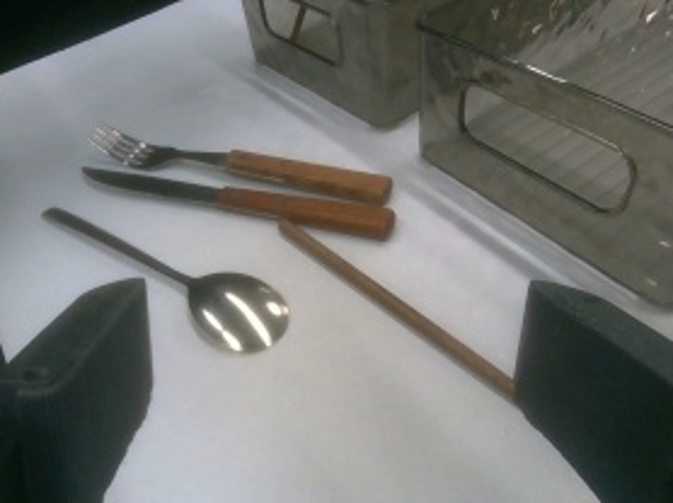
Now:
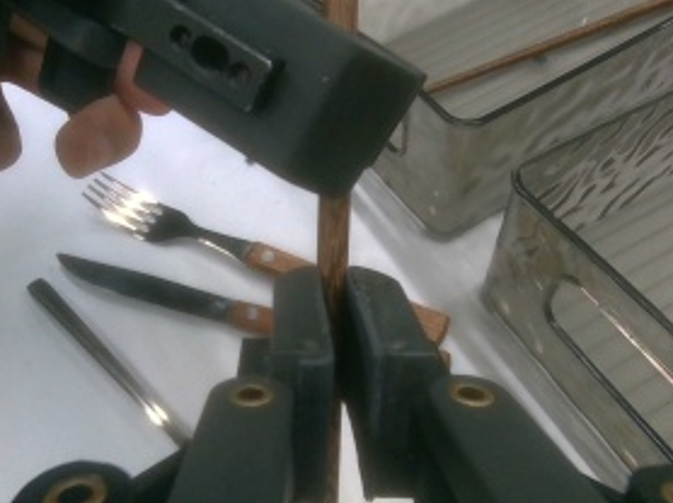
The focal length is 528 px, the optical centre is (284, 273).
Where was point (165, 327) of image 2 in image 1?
[164, 219]
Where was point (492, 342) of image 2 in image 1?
[433, 185]
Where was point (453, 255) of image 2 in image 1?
[394, 138]
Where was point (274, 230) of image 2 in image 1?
[248, 144]
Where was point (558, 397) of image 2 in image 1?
[489, 209]
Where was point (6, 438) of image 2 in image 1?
[32, 313]
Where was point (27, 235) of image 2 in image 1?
[37, 182]
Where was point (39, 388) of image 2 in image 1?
[58, 275]
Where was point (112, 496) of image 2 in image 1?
on the gripper
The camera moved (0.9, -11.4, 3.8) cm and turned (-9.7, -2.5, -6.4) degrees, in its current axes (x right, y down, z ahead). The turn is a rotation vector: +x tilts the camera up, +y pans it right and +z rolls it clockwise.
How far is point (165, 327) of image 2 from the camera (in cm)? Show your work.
Match in image 1: (164, 219)
Lens distortion: small
Corrected for the turn = (164, 219) rotated by (9.7, 2.5, 6.4) degrees = (196, 115)
Shift in y = 115 − 327 = -212 px
Pixels from centre = 115 − 273 = -158 px
Depth = (focal length × move down − pixels from centre × move ahead) ÷ shift = (528 × (-11.4) − (-158) × 3.8) ÷ (-212) = (-6019.2 − (-600.4)) ÷ (-212) = -5418.8 ÷ (-212) = 25.6 cm
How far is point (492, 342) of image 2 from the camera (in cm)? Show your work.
Match in image 1: (433, 185)
Lens distortion: small
Corrected for the turn = (433, 185) rotated by (9.7, 2.5, 6.4) degrees = (480, 108)
Shift in y = 108 − 342 = -234 px
Pixels from centre = 108 − 273 = -165 px
Depth = (focal length × move down − pixels from centre × move ahead) ÷ shift = (528 × (-11.4) − (-165) × 3.8) ÷ (-234) = (-6019.2 − (-627)) ÷ (-234) = -5392.2 ÷ (-234) = 23.0 cm
